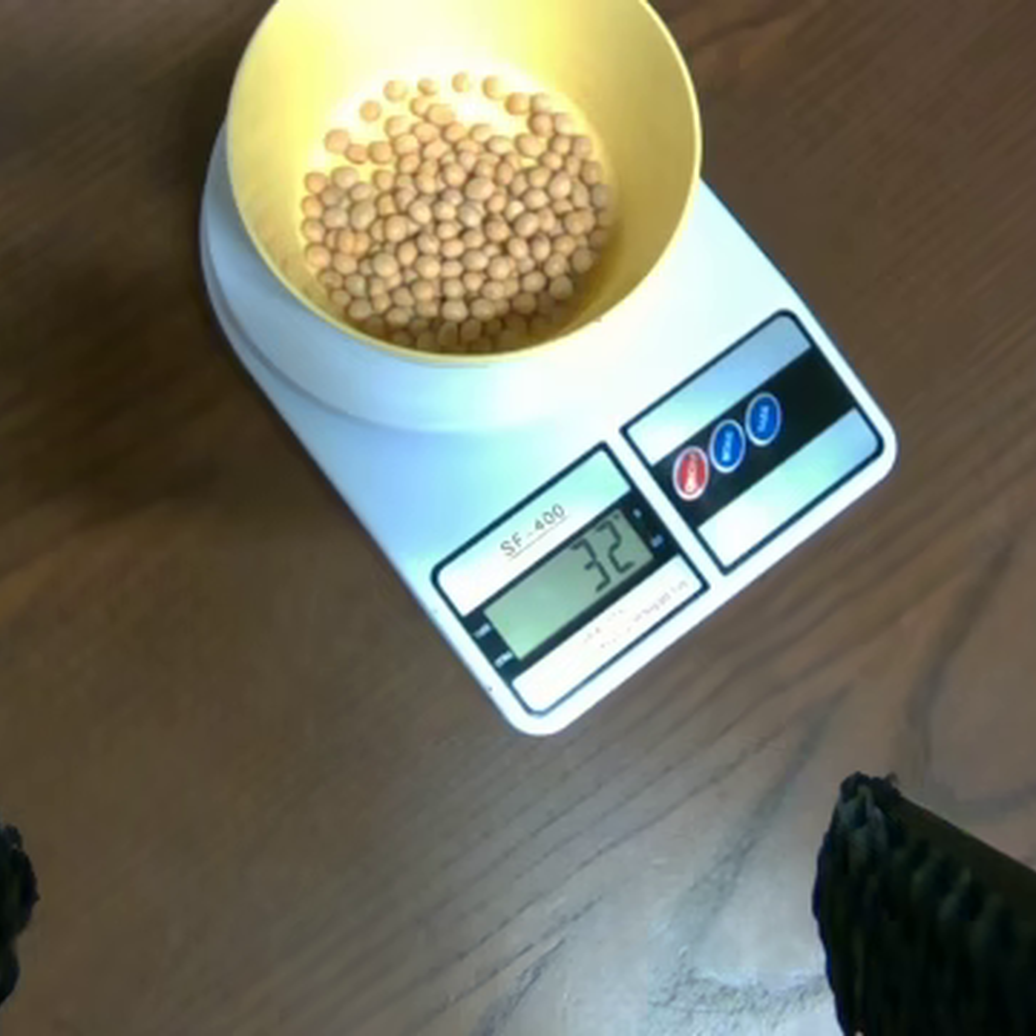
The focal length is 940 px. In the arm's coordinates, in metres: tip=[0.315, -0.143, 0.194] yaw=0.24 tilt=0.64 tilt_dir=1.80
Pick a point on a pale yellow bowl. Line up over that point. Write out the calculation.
Pale yellow bowl: at (585, 53)
Where the gripper would land: (414, 743)
Offset right in the image ≈ 0.045 m
Offset up in the image ≈ 0.190 m
Image right, in the arm's axes = (cos(yaw), sin(yaw)) = (cos(0.24), sin(0.24)) = (0.971, 0.238)
Image up, in the arm's axes = (-sin(yaw), cos(yaw)) = (-0.238, 0.971)
Move = offset right × image right + offset up × image up = 0.045 × (0.971, 0.238) + 0.190 × (-0.238, 0.971) = (-0.002, 0.195) m
Goal = tip + move = (0.315, -0.143) + (-0.002, 0.195) = (0.313, 0.052) m
Length of the move = √((-0.002)² + 0.195²) = 0.195 m
Lined up before the move (within 0.02 m)? 0.195 ≥ 0.02, so no
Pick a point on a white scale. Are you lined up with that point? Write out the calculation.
White scale: at (574, 528)
Where the gripper would land: (414, 743)
Offset right in the image ≈ 0.048 m
Offset up in the image ≈ 0.065 m
Image right, in the arm's axes = (cos(yaw), sin(yaw)) = (cos(0.24), sin(0.24)) = (0.971, 0.238)
Image up, in the arm's axes = (-sin(yaw), cos(yaw)) = (-0.238, 0.971)
Move = offset right × image right + offset up × image up = 0.048 × (0.971, 0.238) + 0.065 × (-0.238, 0.971) = (0.031, 0.075) m
Goal = tip + move = (0.315, -0.143) + (0.031, 0.075) = (0.346, -0.068) m
Length of the move = √(0.031² + 0.075²) = 0.081 m
Lined up (within 0.02 m)? 0.081 ≥ 0.02, so no
